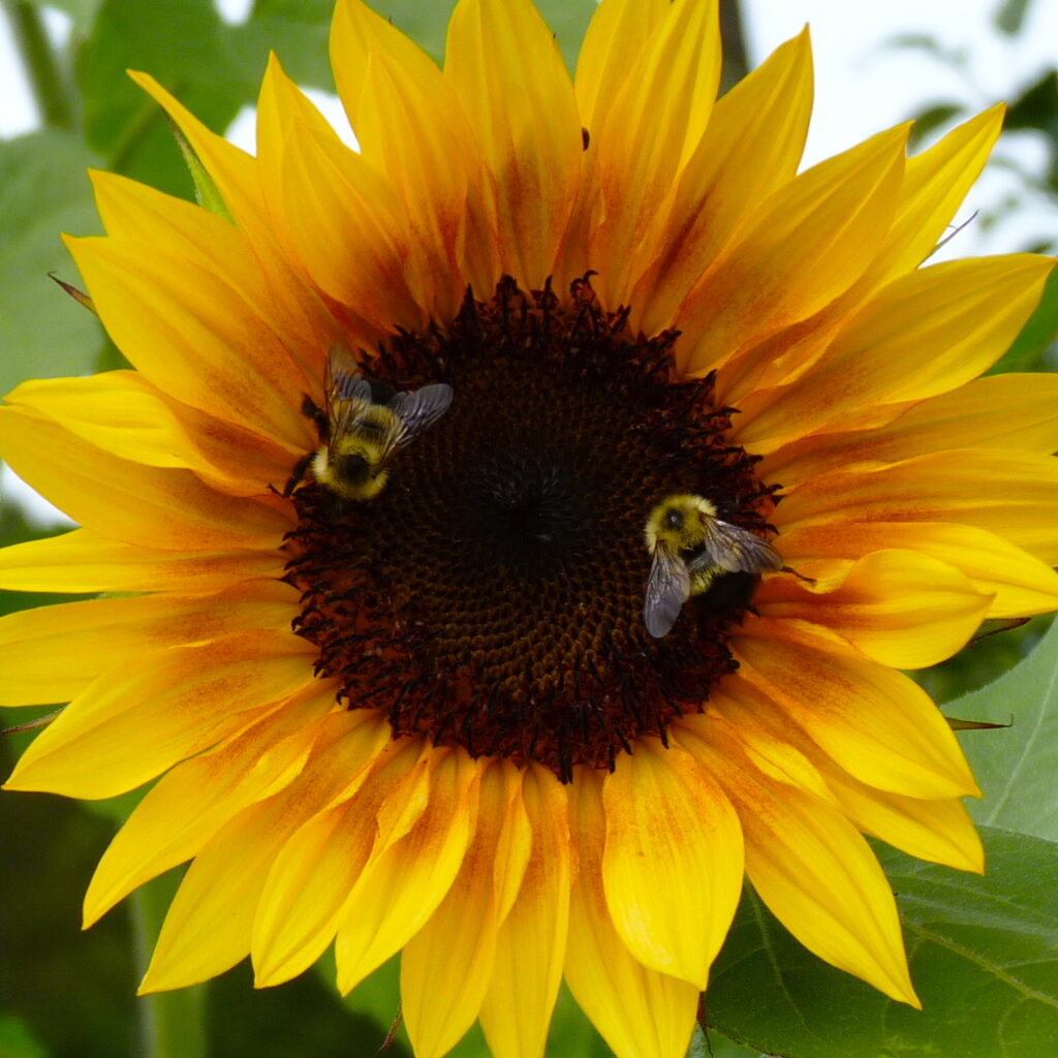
Query: From this vantage point, how far off is the dark brown disc floret, in cm?
Result: The depth is 27.9 cm.
Query: Using depth, how far is the bumblebee @ (364, 429) from the dark brown disc floret @ (523, 537), in cm?
Result: Best guess: 2.8 cm.
Query: Work out how far the bumblebee @ (364, 429) is from the camera's viewpoint. [cm]
Result: 26.4 cm, roughly.
